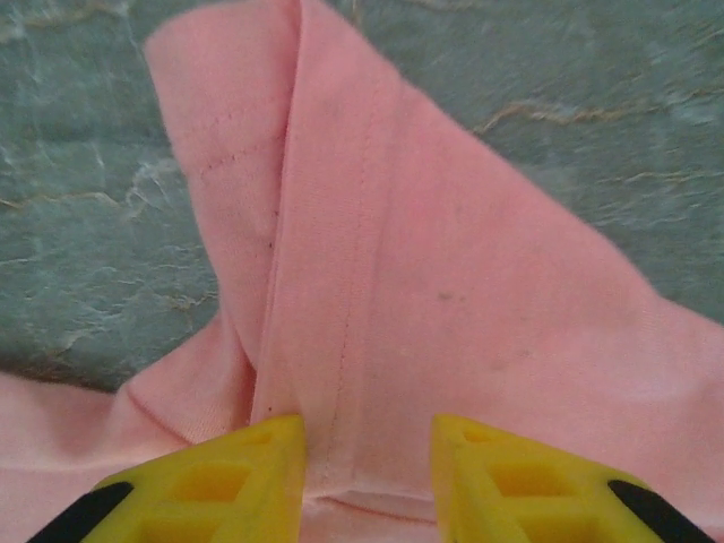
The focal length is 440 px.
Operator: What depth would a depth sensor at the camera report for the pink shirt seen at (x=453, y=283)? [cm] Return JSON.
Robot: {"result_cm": 9.8}
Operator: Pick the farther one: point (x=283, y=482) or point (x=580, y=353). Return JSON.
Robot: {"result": "point (x=580, y=353)"}
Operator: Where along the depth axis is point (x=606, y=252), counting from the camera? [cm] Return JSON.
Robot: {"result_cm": 10.0}
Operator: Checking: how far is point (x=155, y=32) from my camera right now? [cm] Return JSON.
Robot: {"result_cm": 9.6}
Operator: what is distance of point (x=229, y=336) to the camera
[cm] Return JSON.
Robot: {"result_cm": 9.9}
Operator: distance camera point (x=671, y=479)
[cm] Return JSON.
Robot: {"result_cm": 10.4}
